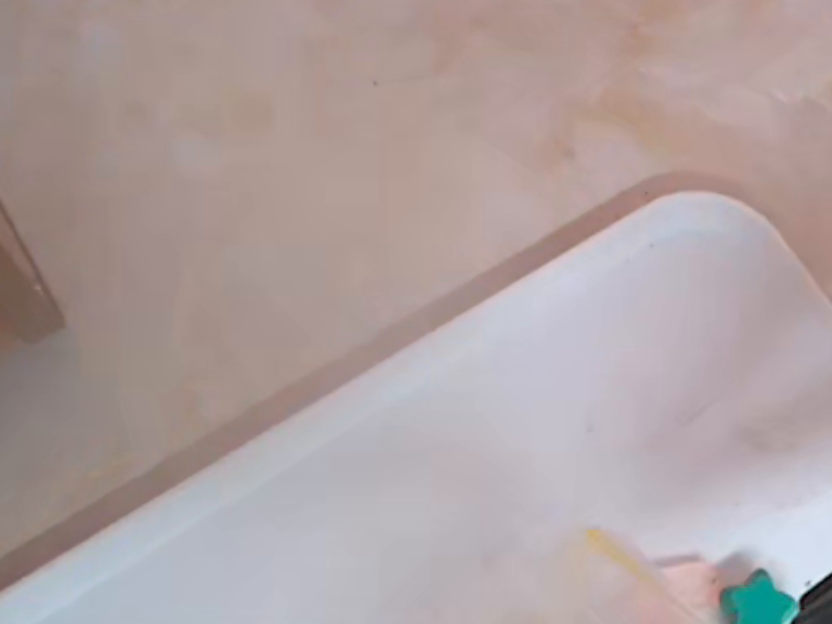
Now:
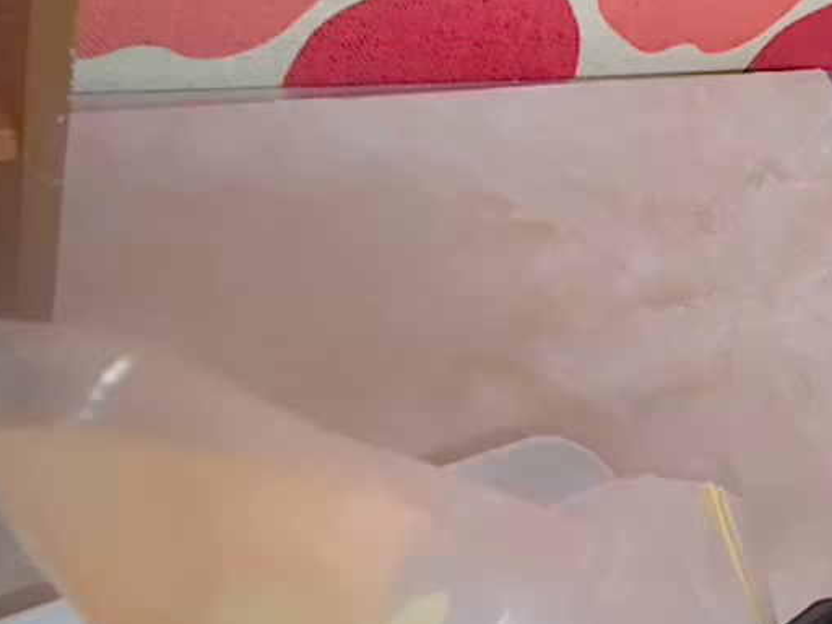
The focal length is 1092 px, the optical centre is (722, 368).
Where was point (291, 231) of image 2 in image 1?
out of view
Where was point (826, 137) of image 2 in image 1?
out of view
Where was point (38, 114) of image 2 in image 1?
out of view
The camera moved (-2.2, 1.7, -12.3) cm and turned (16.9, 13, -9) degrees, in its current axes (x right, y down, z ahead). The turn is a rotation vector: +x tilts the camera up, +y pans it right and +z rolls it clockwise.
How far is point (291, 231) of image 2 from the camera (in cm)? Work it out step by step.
In image 1: out of view, so can't triangulate
Depth ≈ 50.3 cm
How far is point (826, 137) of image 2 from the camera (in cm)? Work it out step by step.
In image 1: out of view, so can't triangulate
Depth ≈ 76.3 cm
